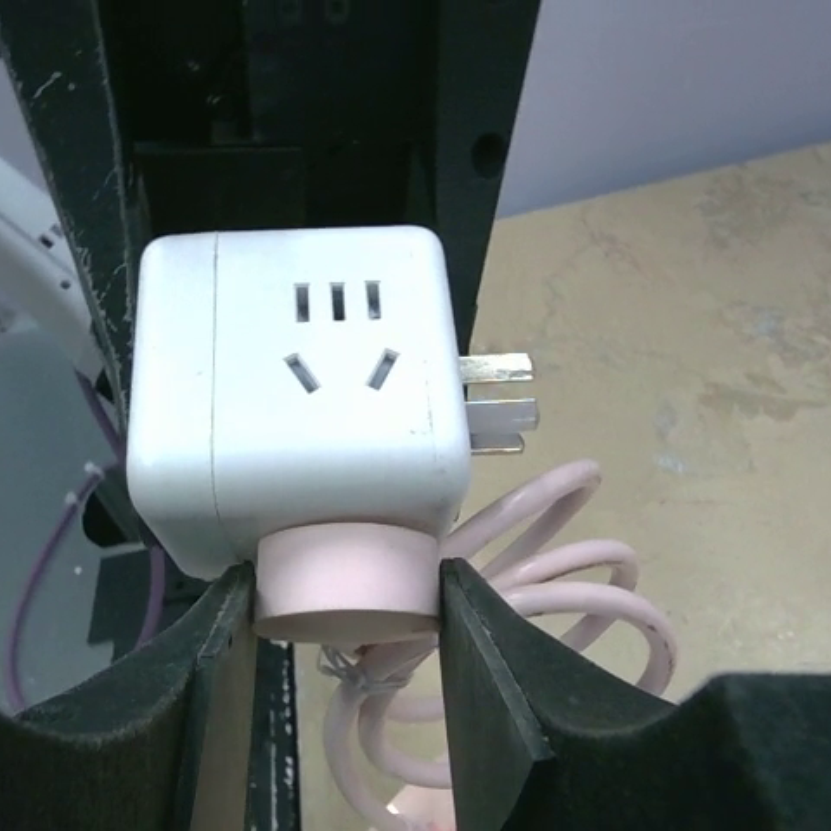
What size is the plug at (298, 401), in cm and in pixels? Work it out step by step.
Real span ≈ 7.6 cm
Edges: (298, 231), (298, 639)
Span in the image = 639 - 231 = 408 px
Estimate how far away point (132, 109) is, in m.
0.174
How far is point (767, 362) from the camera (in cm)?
51.2
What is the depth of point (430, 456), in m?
0.125
